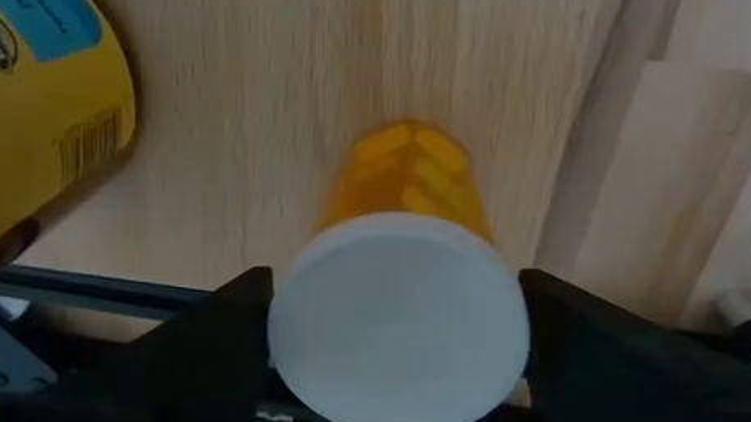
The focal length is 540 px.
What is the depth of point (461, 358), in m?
0.09
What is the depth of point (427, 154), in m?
0.13
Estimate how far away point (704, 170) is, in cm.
18.3
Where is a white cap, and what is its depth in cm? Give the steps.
Pixel: (399, 322)
Edges: (269, 324), (527, 324)
Size in the image = 527 - 269 = 258 px
Physical size ~ 4.3 cm
Distance from the camera = focal length * physical size / size in the image = 540 * 4.3 / 258 = 9.0 cm
